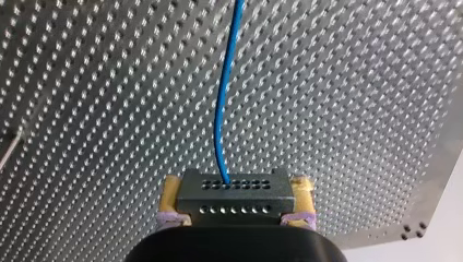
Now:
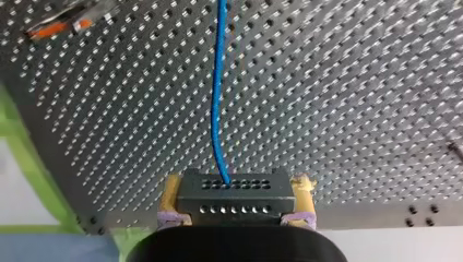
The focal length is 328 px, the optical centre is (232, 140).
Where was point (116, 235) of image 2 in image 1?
out of view
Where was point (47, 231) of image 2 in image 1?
out of view
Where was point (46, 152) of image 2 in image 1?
out of view
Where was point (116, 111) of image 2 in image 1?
[23, 221]
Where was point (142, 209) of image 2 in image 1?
out of view
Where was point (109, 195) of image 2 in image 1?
out of view
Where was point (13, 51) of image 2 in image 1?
out of view
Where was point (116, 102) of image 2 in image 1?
[21, 215]
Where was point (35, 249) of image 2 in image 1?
out of view
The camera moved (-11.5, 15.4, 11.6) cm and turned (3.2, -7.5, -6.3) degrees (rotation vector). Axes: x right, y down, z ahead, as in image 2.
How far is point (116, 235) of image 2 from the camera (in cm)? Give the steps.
Same point in image 1: out of view, so can't triangulate
Depth ≈ 55.8 cm
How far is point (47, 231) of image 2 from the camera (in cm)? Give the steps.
Same point in image 1: out of view, so can't triangulate
Depth ≈ 56.6 cm
